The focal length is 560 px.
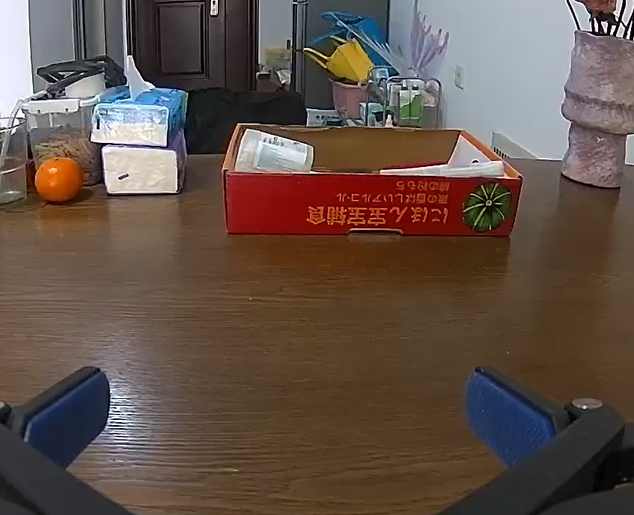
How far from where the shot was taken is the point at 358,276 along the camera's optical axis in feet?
1.718

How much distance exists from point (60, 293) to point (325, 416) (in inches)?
10.72

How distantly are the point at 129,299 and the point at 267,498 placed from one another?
9.73 inches

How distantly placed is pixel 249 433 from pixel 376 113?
89.87 inches

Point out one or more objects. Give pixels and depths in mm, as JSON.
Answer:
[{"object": "white bottle", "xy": [275, 150], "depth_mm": 611}, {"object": "red cardboard box", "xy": [371, 205], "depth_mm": 588}, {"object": "brown wooden table", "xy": [293, 304], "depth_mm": 473}, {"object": "flower vase", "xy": [601, 109], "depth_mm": 752}]

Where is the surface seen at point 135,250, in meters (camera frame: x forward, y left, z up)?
(0.555, 0.186, 0.007)

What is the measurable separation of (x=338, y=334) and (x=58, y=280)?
0.880ft

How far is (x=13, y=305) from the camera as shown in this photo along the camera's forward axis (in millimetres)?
444

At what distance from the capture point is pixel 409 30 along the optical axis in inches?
105.56

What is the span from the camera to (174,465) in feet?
0.998

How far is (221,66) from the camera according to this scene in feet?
15.397

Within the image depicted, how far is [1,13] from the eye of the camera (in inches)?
92.39

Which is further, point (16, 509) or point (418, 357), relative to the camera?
point (418, 357)

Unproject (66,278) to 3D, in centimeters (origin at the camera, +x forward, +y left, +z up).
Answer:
(49.3, 23.6, -2.1)

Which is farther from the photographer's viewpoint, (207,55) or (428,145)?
(207,55)

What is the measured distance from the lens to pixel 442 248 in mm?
581

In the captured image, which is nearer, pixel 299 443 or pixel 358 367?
pixel 299 443

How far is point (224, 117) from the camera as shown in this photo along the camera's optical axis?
198.0 centimetres
